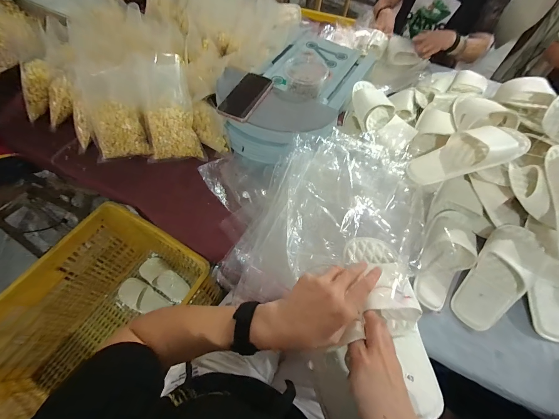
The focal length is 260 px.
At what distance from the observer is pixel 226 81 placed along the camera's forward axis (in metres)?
0.661

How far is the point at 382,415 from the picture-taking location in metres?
0.303

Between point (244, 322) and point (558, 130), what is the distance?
70.9 centimetres

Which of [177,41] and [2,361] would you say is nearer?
[177,41]

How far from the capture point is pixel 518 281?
49.5 centimetres

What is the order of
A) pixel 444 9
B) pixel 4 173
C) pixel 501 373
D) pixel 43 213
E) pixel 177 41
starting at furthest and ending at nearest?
pixel 43 213, pixel 444 9, pixel 4 173, pixel 177 41, pixel 501 373

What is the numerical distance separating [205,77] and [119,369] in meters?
0.724

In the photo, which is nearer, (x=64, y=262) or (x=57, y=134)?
(x=57, y=134)

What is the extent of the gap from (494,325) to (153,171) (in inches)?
37.19

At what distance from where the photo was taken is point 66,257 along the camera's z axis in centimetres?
80.5

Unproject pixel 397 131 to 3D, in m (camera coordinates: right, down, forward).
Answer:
(0.274, -0.180, 0.593)

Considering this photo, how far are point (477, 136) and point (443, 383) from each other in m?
0.627

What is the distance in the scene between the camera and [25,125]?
680mm

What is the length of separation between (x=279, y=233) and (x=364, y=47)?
76.0 cm

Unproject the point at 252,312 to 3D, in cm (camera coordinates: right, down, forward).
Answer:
(-3.6, 13.7, 34.2)

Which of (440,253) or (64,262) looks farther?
(64,262)

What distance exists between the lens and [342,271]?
14.64 inches

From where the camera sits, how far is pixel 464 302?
1.693 feet

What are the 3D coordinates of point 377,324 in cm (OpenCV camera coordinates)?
(13.9, 16.3, 36.4)

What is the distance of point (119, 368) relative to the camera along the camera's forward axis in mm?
545

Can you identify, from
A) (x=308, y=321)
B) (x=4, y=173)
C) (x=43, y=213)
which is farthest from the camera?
(x=43, y=213)

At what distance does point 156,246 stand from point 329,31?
3.641 feet

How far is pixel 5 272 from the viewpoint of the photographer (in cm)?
111.3
